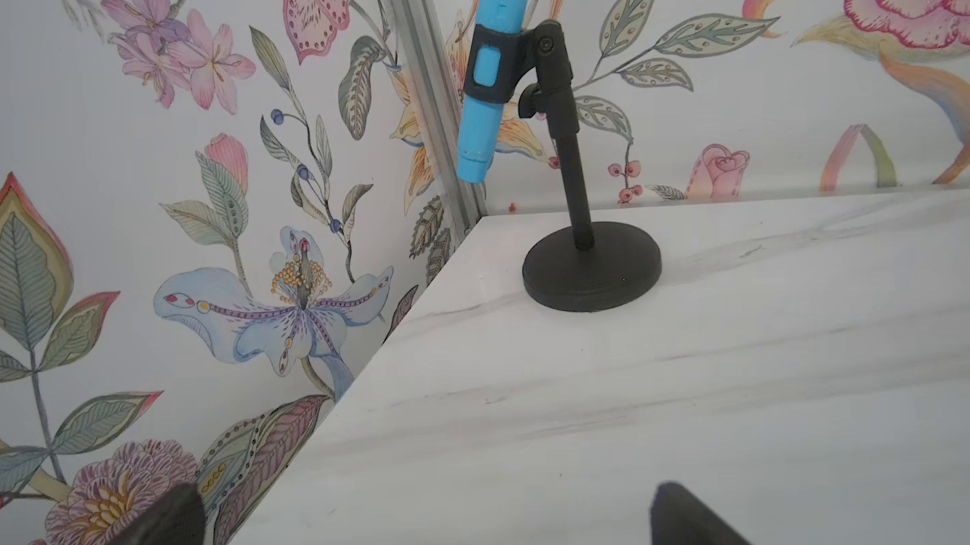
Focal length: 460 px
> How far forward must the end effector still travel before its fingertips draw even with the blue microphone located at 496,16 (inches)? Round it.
It's 11 in.
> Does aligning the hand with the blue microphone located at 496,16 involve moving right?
yes
